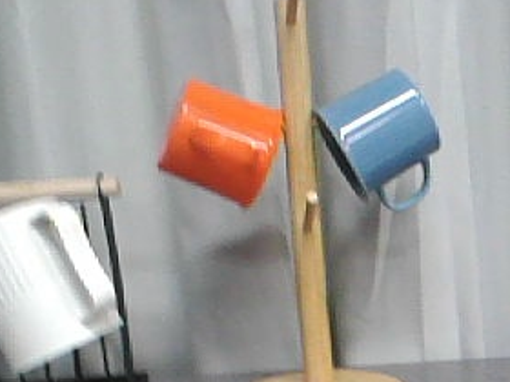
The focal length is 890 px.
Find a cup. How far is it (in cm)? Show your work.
Pixel: (379, 131)
Edges: (342, 170), (433, 121)
Apparent span = sqrt((433 - 342)^2 + (170 - 121)^2) = 103 px
Physical span: about 7.1 cm
Distance = focal length * physical span / apparent span = 890 * 7.1 / 103 = 61.3 cm
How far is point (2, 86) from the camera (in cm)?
74.1
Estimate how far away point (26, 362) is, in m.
0.607
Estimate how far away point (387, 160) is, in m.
0.610
